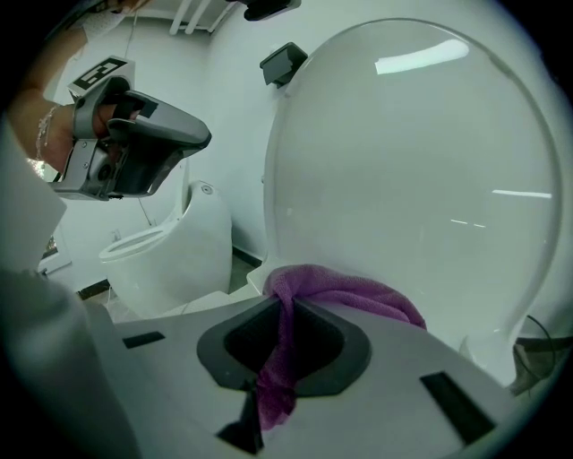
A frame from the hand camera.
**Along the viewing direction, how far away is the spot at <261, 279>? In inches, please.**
It's 7.0 inches away.

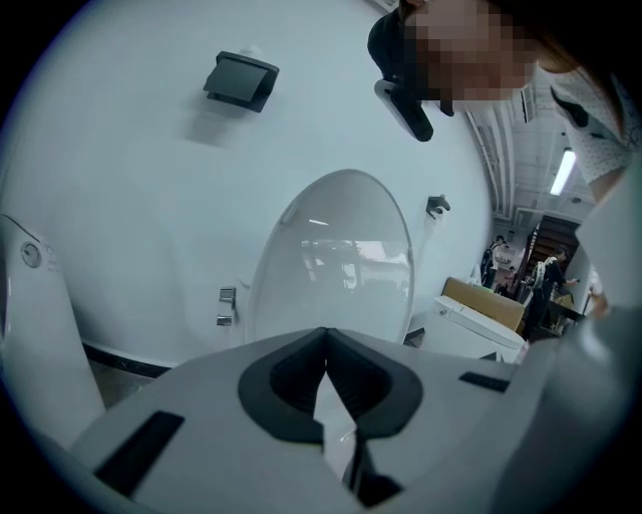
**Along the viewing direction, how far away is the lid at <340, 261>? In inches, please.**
It's 9.1 inches away.

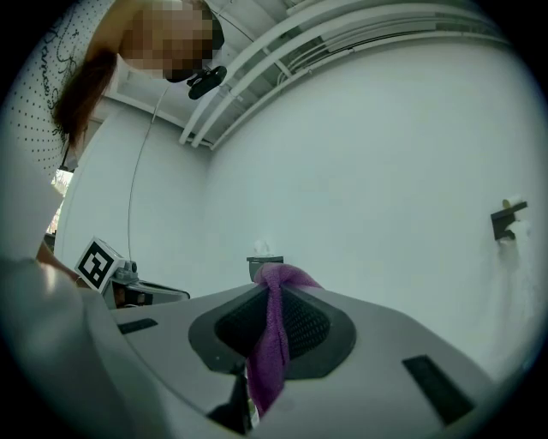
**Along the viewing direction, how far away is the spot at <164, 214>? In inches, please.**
It's 44.9 inches away.

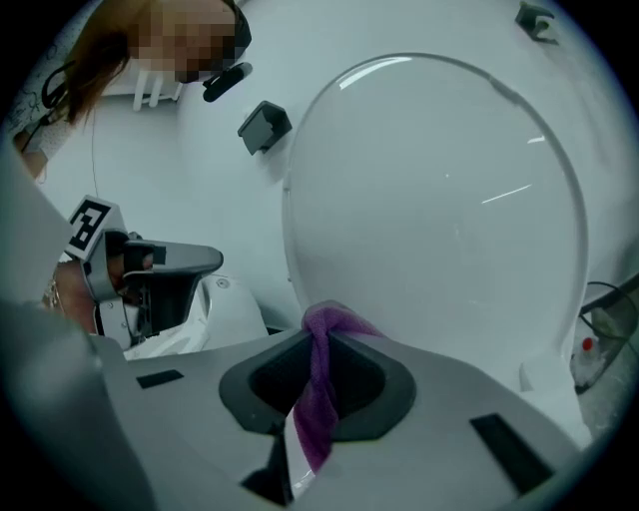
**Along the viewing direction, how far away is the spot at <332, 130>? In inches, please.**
It's 6.1 inches away.

